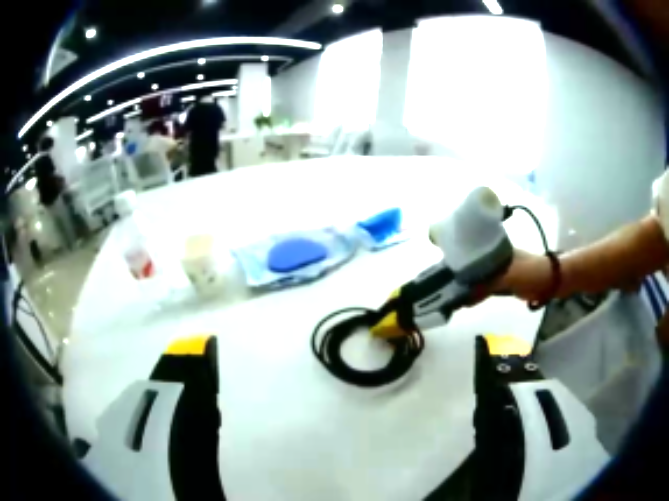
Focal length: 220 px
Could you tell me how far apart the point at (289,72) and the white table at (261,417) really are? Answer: 6.328 m
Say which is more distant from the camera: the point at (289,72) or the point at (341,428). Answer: the point at (289,72)
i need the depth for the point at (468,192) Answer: 0.154 m
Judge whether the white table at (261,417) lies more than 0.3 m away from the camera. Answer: nope
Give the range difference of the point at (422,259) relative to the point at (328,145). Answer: -2.159 m
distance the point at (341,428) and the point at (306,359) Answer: 0.088 m
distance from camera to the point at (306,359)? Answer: 0.221 m
